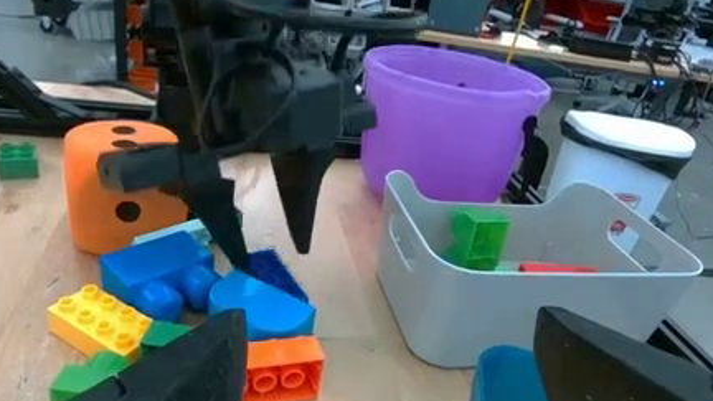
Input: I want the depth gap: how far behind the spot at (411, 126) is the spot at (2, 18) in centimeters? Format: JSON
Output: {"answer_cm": 325.7}
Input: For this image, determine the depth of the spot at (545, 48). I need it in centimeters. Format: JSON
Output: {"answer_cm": 225.4}
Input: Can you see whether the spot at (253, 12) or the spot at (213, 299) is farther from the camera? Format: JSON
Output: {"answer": "spot at (213, 299)"}
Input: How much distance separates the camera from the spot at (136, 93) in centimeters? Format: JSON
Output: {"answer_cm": 69.0}
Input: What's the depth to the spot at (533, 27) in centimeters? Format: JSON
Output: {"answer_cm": 269.0}
